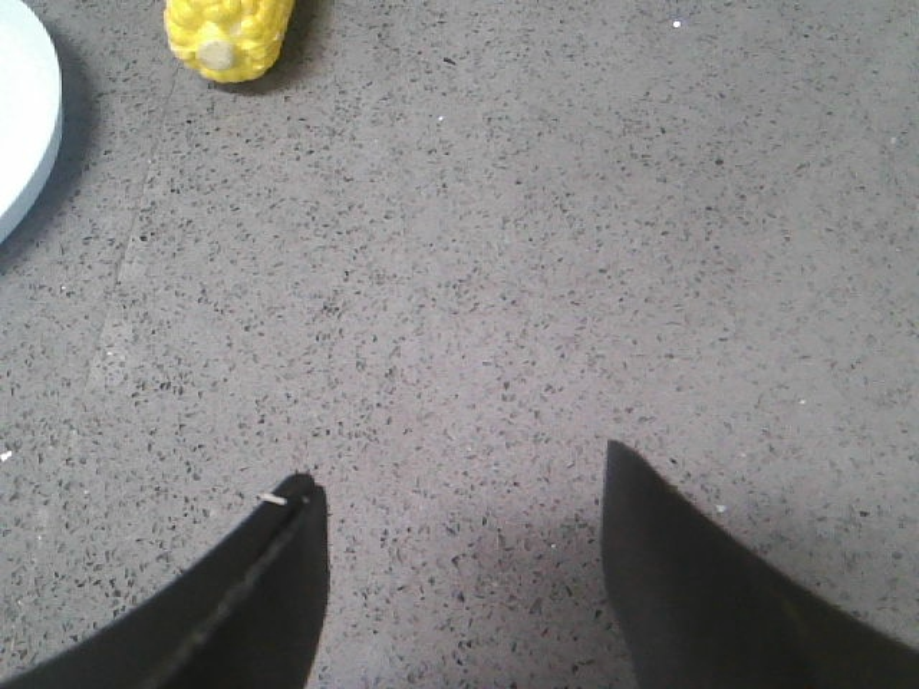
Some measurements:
Moving straight along its axis, the tool tip reaches the level of the plate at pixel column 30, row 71 after 230 millimetres.
To center on the plate, the arm must translate left.
In the tool frame, the up-or-down offset from the tool line to the plate is 67 millimetres up.
